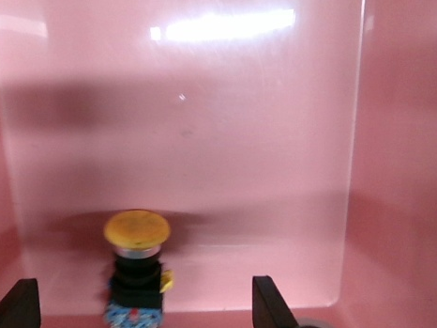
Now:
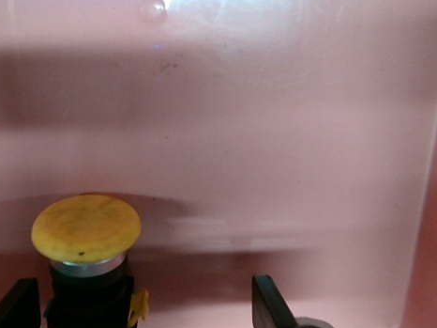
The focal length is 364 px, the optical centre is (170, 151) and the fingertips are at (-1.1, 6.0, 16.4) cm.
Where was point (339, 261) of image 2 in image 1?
[294, 253]
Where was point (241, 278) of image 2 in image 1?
[231, 265]
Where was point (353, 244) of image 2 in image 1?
[302, 242]
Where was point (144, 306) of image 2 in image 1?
[170, 281]
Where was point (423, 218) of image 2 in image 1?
[346, 223]
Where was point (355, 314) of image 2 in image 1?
[307, 290]
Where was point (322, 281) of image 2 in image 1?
[283, 267]
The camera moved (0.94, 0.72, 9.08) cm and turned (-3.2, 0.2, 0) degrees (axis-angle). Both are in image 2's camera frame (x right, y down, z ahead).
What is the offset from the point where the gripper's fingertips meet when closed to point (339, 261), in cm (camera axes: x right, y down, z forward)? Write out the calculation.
Match in image 1: (294, 253)
Lens distortion: small
With the camera's turn undone = (294, 253) rotated by (3.2, -0.2, 0) degrees = (291, 231)
Disparity in x = 291 − 339 = -48 px
Pixels from centre = 291 − 170 = 121 px
Depth = (focal length × move right − pixels from centre × move ahead) ÷ disparity = (364 × 0.94 − 121 × 9.08) ÷ (-48) = (342.16 − 1098.68) ÷ (-48) = -756.52 ÷ (-48) = 15.8 cm
Right of the camera = (x − centre x) × depth ÷ focal length = (339 − 170) × 15.8 ÷ 364 = 7.3 cm
Down from the camera = (y − centre y) × depth ÷ focal length = (261 − 151) × 15.8 ÷ 364 = 4.8 cm
Offset = (right, down, depth) − fingertips = (7.3, 4.8, 15.8) − (-1.1, 6.0, 16.4) = (8.4, -1.2, -0.6) cm
Would closing now pinch that exact spot? no
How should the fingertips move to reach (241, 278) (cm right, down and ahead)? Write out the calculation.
Match in image 1: (231, 265)
Lens distortion: small
With the camera's turn undone = (231, 265) rotated by (3.2, -0.2, 0) degrees = (229, 243)
Disparity in y = 243 − 278 = -35 px
Pixels from centre = 243 − 151 = 92 px
Depth = (focal length × move down − pixels from centre × move ahead) ÷ disparity = (364 × 0.72 − 92 × 9.08) ÷ (-35) = (262.08 − 835.36) ÷ (-35) = -573.28 ÷ (-35) = 16.4 cm
Right of the camera = (x − centre x) × depth ÷ focal length = (241 − 170) × 16.4 ÷ 364 = 3.2 cm
Down from the camera = (y − centre y) × depth ÷ focal length = (278 − 151) × 16.4 ÷ 364 = 5.7 cm
Offset = (right, down, depth) − fingertips = (3.2, 5.7, 16.4) − (-1.1, 6.0, 16.4) = (4.3, -0.3, 0.0) cm
Would closing now pinch that exact spot? maybe
